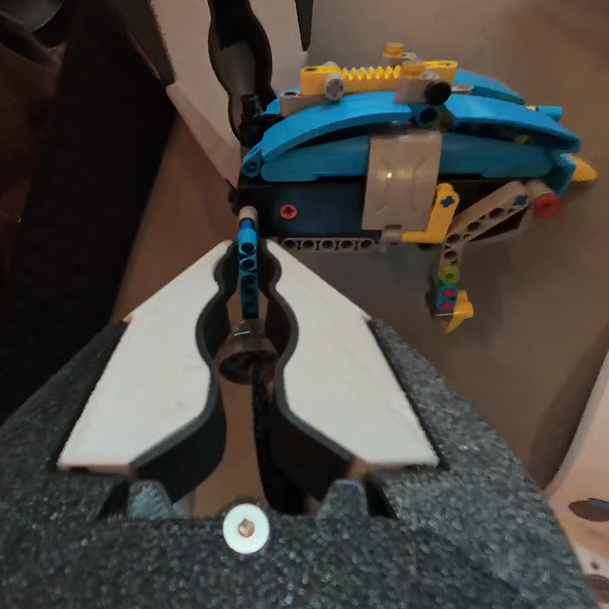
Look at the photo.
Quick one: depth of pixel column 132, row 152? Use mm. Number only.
252

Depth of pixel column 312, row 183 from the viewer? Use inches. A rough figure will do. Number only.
6

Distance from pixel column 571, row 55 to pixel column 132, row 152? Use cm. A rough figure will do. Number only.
26

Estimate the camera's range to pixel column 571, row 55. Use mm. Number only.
212

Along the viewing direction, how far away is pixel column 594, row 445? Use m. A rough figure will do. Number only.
0.21

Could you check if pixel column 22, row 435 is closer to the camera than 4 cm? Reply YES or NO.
NO

